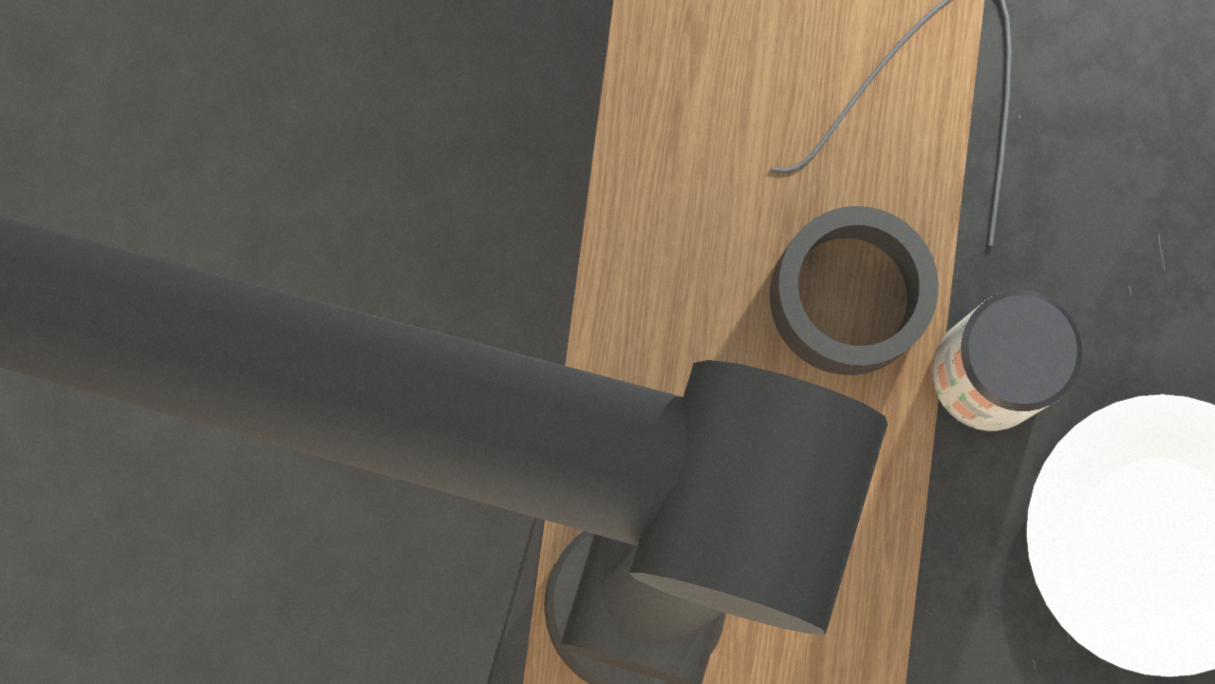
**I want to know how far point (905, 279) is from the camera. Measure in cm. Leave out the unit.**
209

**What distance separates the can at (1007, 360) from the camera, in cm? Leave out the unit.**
197

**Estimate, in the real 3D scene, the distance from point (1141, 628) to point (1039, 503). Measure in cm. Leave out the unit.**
10

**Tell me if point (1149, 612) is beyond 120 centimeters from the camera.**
Yes

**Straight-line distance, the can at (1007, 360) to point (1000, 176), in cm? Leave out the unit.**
17

